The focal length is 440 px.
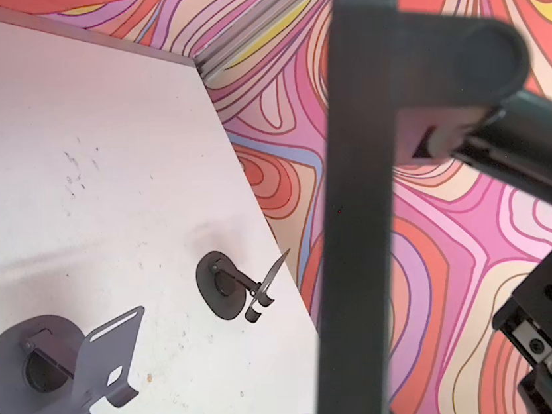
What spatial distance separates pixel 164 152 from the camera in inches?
24.15

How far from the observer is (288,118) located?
2.519ft

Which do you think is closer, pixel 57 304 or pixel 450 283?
pixel 57 304

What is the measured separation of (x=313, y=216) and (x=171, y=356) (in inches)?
13.93

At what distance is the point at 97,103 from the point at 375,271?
56.1 centimetres

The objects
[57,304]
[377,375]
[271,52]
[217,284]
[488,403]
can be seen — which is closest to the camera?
[377,375]

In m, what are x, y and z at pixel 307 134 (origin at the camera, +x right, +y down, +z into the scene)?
(0.059, -0.117, 0.752)

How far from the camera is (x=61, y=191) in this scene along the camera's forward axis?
0.468 m

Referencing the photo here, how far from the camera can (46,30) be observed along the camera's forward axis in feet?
1.803

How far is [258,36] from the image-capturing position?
0.781 meters

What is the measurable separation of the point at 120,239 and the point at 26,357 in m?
0.147

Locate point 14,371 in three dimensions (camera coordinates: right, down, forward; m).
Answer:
(-0.197, 0.117, 0.366)

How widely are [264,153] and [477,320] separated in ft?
1.429

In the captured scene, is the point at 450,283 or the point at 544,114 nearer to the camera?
the point at 544,114

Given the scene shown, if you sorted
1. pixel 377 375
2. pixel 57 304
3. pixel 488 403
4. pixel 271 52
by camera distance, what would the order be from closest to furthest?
pixel 377 375 < pixel 57 304 < pixel 488 403 < pixel 271 52

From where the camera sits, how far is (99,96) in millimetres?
564

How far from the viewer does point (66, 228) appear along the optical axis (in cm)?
45.3

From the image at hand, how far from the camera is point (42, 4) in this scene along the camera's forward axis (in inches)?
21.98

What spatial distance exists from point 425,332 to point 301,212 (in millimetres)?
273

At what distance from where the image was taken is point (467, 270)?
641mm

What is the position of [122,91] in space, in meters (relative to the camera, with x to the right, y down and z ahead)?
(-0.196, -0.143, 0.601)

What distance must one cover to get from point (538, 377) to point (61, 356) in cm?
34.4

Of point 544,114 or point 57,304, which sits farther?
point 57,304
